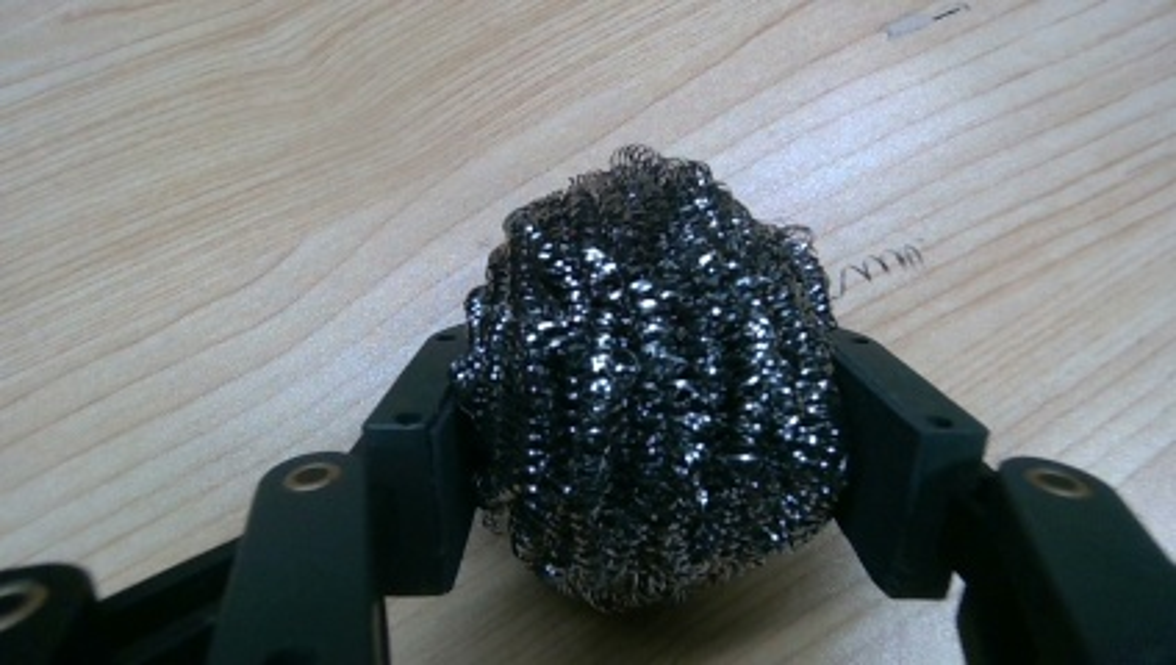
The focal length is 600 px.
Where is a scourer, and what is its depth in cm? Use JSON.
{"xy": [642, 375], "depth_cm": 6.9}
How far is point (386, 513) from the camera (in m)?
0.073
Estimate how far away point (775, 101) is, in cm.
13.5
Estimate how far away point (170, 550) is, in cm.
11.3
